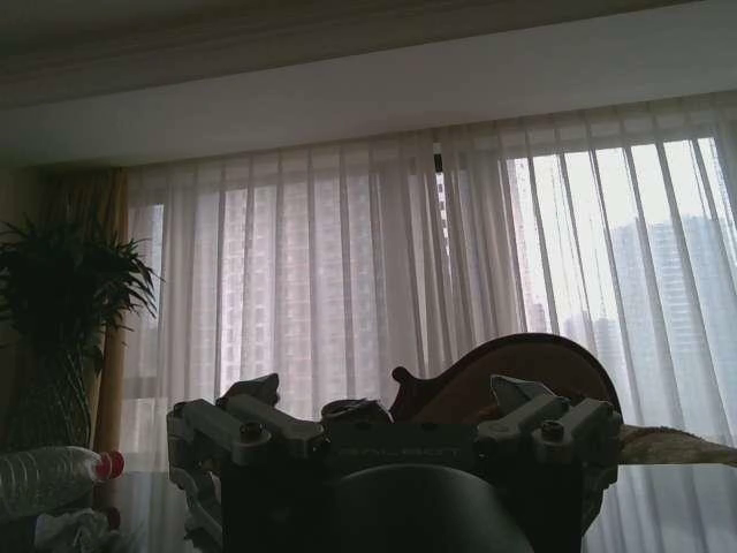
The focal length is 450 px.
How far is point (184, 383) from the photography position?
8.523 feet

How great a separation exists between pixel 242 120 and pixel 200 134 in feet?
0.933

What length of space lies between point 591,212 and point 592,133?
484 mm

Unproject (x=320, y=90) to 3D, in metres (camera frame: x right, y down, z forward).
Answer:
(-0.197, -0.879, 2.091)

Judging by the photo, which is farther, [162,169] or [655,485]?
[162,169]

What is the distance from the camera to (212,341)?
8.604ft

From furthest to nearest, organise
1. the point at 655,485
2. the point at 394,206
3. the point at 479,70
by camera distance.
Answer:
the point at 394,206 > the point at 479,70 > the point at 655,485

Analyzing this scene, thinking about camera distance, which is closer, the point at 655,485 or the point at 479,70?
the point at 655,485

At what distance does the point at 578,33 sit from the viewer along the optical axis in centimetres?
178.4

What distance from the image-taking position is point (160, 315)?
8.937ft

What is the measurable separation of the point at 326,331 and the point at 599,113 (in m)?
1.998

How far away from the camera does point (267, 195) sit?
9.073 ft

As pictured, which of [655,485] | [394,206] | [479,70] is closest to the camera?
[655,485]

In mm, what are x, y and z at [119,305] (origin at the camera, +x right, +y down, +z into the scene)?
(-1181, 131, 2167)

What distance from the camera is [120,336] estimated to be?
2647mm

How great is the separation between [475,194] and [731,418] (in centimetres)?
166.3

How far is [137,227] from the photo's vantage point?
2884 mm

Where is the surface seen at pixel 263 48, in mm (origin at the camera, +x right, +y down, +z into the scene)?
(-426, -981, 1908)

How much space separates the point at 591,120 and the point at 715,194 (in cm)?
75.4

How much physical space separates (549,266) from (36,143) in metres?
2.859

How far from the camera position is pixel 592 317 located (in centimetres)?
232.4

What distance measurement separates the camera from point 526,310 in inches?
94.25

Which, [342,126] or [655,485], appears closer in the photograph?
[655,485]
